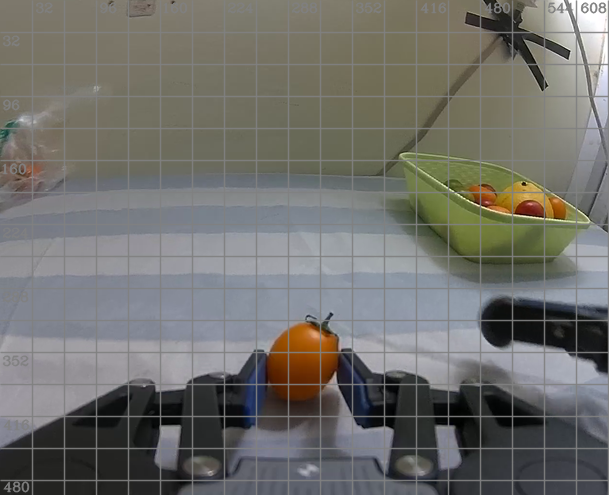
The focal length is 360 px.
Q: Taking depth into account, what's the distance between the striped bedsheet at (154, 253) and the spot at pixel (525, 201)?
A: 302 millimeters
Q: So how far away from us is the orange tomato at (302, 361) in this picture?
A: 136 millimeters
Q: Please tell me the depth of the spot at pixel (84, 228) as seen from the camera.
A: 280 millimeters
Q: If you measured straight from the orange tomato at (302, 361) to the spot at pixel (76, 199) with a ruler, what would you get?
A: 340 millimeters
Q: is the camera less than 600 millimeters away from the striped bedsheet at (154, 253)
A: Yep
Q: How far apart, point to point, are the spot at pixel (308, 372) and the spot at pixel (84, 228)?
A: 255 millimeters
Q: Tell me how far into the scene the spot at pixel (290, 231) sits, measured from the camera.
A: 298 millimeters
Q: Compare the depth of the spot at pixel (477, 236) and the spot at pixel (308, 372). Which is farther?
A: The spot at pixel (477, 236)
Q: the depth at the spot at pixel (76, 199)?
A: 339 millimeters
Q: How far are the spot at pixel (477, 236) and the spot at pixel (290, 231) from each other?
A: 153 millimeters
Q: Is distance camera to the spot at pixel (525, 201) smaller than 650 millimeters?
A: Yep
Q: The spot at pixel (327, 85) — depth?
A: 417 millimeters
